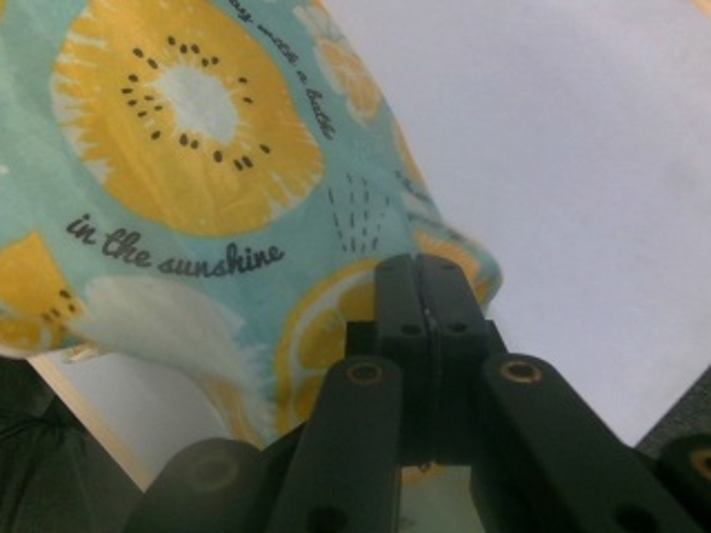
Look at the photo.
Query: Estimate how far from the lens the cloth seen at <158, 134> is. (in centimeters) Digits only.
Result: 9.9
Query: Estimate how far from the lens the surface at <376, 178> is. (in centimeters) Digits only.
Result: 12.4
Query: Estimate how far from the lens the surface at <512, 225> is. (in centimeters) Digits only.
Result: 33.0
Query: Estimate how far from the lens the surface at <216, 69> is. (in centimeters) Digits only.
Result: 10.5
Query: Estimate how far from the lens the surface at <616, 363> is. (in centimeters) Digits only.
Result: 31.6
